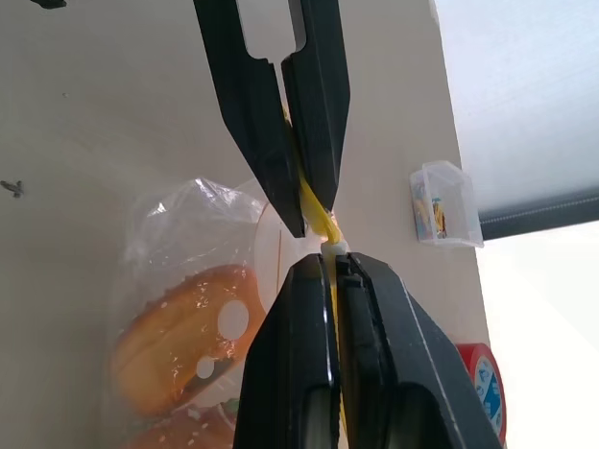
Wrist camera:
### Does the spot at (113, 375) appear deeper in the image than the spot at (561, 143)?
nope

### The spot at (571, 78) — depth?
about 83.1cm

### Estimate, in the real 3D scene, the distance from the spot at (113, 375) to the spot at (292, 205).
about 12.7cm

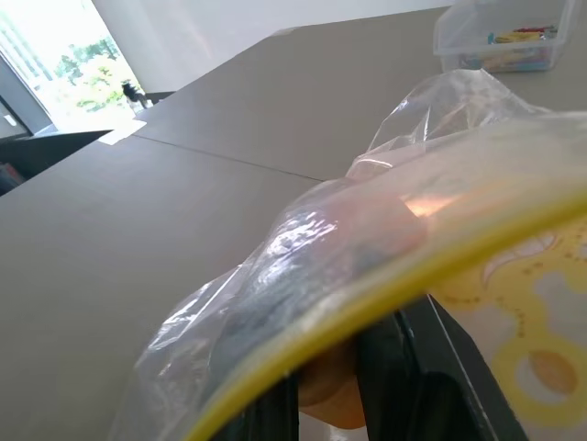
### Does the spot at (322, 367) appear deeper in the image than the spot at (160, 153)?
nope

### The spot at (365, 333) — depth?
about 6.9cm

### Estimate, in the real 3D scene, the distance from the spot at (106, 189) to the spot at (90, 199).
about 2.3cm

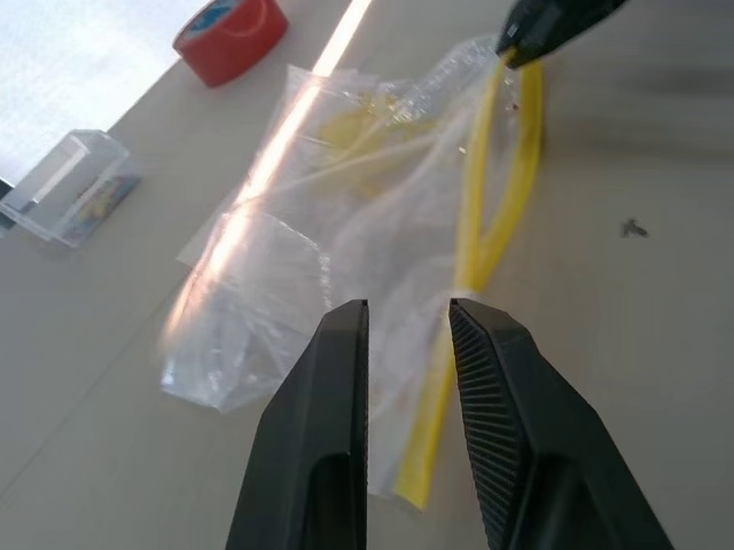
### Does the spot at (484, 110) appear deeper in the image than the spot at (67, 163)?
nope

### The spot at (24, 207) — depth?
about 40.8cm

### Estimate, in the real 3D scene, the distance from the spot at (24, 207) to the spot at (647, 222).
about 48.1cm

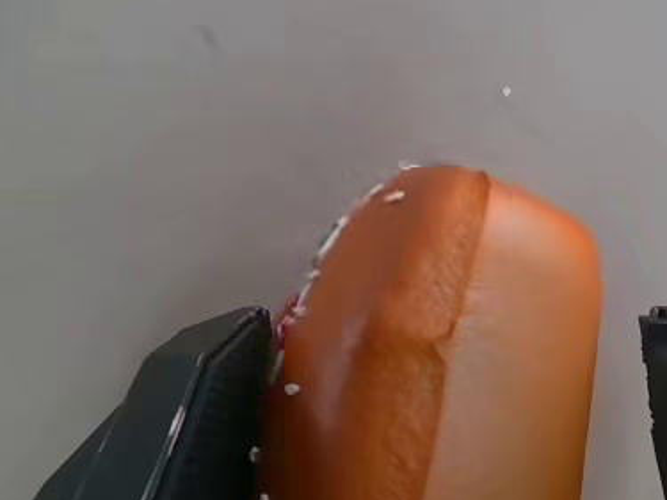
### Does the spot at (468, 317) appear deeper in the image than the spot at (301, 161)?
nope

### The spot at (212, 491) — depth?
about 7.3cm

### Estimate, in the real 3D scene, the distance from the spot at (429, 410) to the spot at (212, 491).
about 2.4cm

